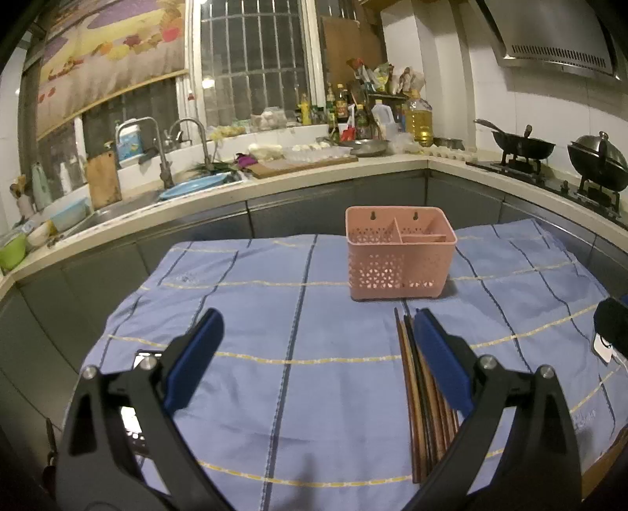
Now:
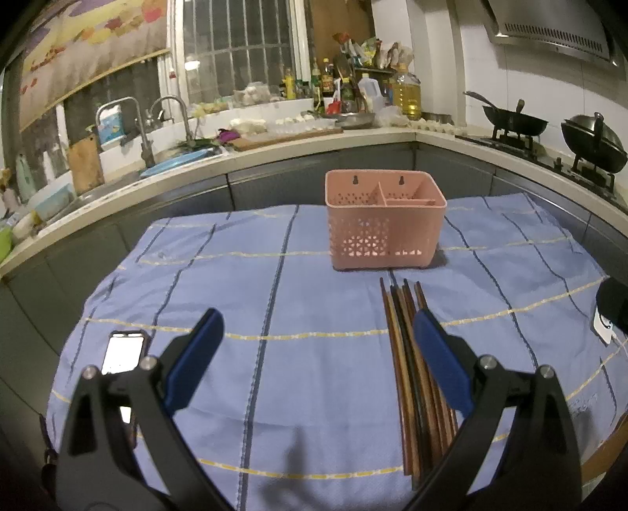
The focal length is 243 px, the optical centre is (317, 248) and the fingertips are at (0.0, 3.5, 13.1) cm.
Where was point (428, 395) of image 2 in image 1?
[436, 413]
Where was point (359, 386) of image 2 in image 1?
[375, 405]
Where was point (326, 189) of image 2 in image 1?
[346, 225]
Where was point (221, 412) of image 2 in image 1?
[249, 427]
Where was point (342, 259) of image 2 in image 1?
[360, 290]
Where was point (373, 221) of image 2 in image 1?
[390, 257]
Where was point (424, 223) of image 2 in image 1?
[436, 257]
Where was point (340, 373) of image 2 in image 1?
[358, 394]
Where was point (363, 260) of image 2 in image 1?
[379, 291]
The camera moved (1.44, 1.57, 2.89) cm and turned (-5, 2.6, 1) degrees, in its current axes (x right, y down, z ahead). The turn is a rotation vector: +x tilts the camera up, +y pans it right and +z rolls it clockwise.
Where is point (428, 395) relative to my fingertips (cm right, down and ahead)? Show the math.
Same point in image 1: (436, 413)
Lens distortion: too large to triangulate
Estimated depth: about 18.8 cm
Right of the camera: about 10.9 cm
Down from the camera: about 14.4 cm
Offset = (right, down, depth) - fingertips = (10.9, 14.4, 18.8) - (0.0, 3.5, 13.1) = (10.9, 10.9, 5.7) cm
If I closed now, would that point be between the fingertips? no
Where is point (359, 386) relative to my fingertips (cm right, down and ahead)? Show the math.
Same point in image 1: (375, 405)
Lens distortion: too large to triangulate
Estimated depth: about 21.0 cm
Right of the camera: about 4.1 cm
Down from the camera: about 13.6 cm
Offset = (right, down, depth) - fingertips = (4.1, 13.6, 21.0) - (0.0, 3.5, 13.1) = (4.1, 10.1, 7.9) cm
If I closed now, would that point be between the fingertips? no
